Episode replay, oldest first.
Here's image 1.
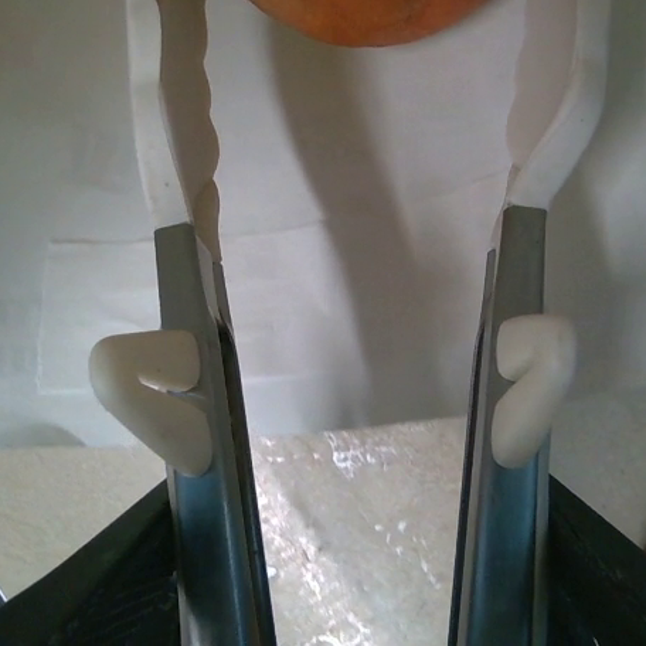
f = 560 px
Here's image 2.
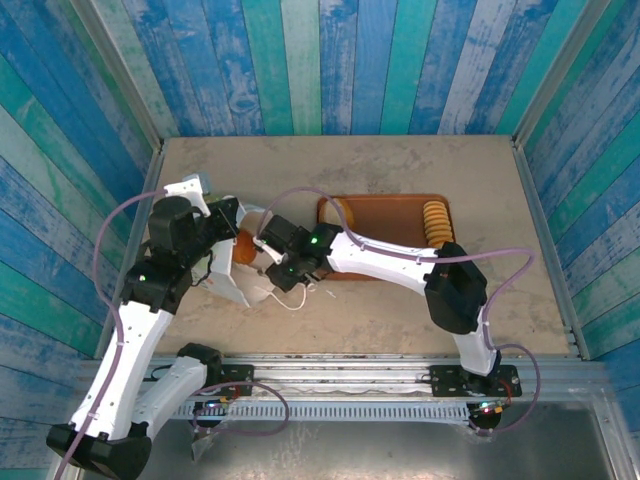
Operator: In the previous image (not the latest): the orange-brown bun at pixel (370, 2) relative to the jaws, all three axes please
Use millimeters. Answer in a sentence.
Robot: Reaching the orange-brown bun at pixel (370, 2) means the fingers travel 3 mm to the right, 76 mm up and 106 mm forward.
